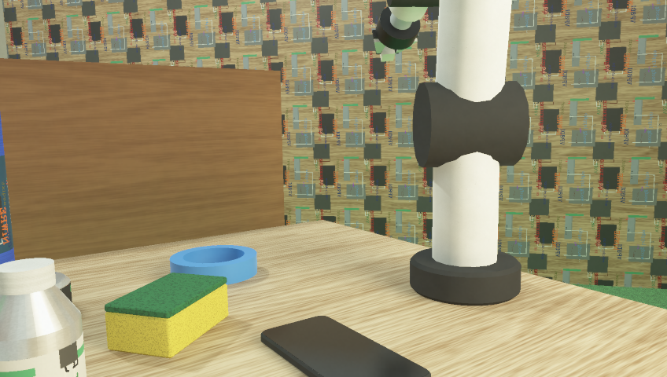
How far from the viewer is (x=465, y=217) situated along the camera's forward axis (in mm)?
546

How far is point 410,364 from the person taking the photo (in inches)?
15.43

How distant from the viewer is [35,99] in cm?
85.9

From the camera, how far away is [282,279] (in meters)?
0.635

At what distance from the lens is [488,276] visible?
0.528 m

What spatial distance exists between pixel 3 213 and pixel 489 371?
0.571 metres

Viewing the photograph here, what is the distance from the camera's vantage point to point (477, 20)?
1.648ft

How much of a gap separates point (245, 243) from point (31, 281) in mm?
539

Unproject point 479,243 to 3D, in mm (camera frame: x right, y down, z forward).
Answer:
(153, 58, 549)

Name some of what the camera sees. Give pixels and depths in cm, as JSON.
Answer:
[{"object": "sponge", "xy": [166, 314], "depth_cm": 42.0}]

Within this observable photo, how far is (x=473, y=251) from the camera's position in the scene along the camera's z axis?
549 mm

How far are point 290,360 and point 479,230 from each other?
24.8 centimetres

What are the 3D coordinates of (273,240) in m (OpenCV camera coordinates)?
(-0.096, 0.084, 0.839)

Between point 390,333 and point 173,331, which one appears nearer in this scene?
point 173,331

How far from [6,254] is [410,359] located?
0.505m

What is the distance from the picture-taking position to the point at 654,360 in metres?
0.411

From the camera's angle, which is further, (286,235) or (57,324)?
(286,235)

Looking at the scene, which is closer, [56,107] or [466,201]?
[466,201]
